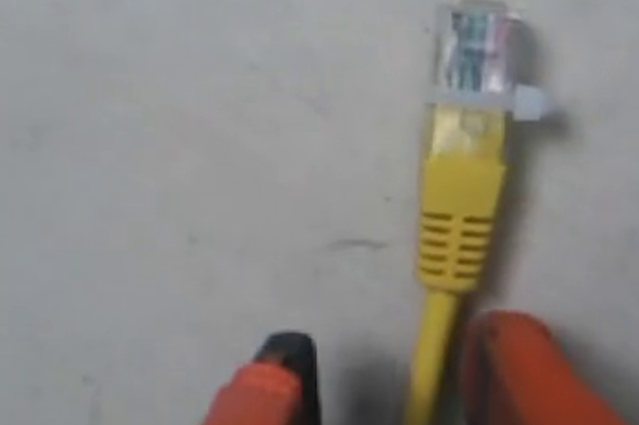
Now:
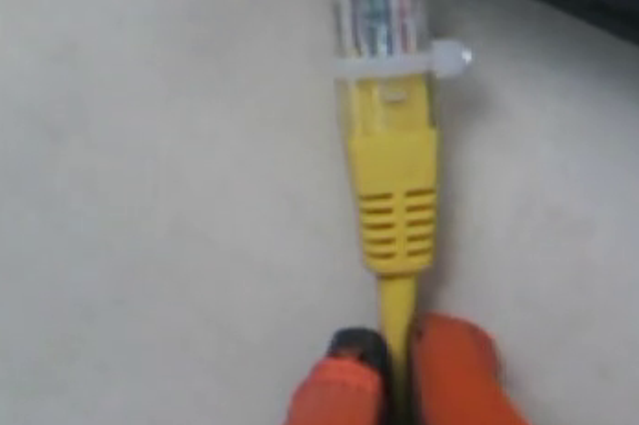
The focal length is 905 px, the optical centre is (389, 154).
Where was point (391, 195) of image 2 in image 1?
moved
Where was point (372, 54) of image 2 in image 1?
moved
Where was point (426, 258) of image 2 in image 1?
moved
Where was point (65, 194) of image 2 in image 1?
out of view
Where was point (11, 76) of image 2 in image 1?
out of view
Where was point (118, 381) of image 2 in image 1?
out of view
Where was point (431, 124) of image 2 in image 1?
moved
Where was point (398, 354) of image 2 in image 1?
on the gripper
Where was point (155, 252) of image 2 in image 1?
out of view
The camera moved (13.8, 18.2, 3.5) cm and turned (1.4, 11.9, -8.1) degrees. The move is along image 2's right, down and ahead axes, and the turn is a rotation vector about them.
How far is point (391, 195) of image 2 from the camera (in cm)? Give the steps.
In image 1: it moved, so can't triangulate
Estimated depth ≈ 11.2 cm
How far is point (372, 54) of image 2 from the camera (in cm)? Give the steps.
In image 1: it moved, so can't triangulate
Estimated depth ≈ 11.1 cm
